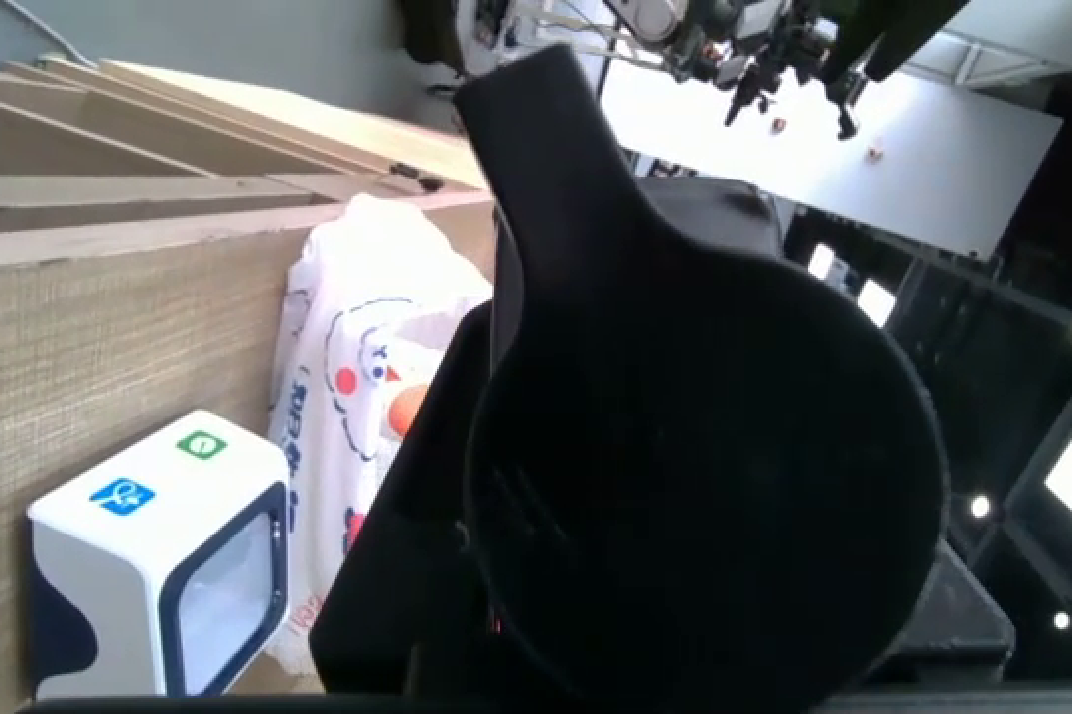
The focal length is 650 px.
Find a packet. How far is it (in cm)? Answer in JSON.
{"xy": [340, 373], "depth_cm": 34.9}
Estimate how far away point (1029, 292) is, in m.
3.662
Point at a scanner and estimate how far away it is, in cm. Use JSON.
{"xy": [155, 566], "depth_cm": 24.0}
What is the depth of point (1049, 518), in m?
3.051
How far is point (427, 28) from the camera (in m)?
1.738
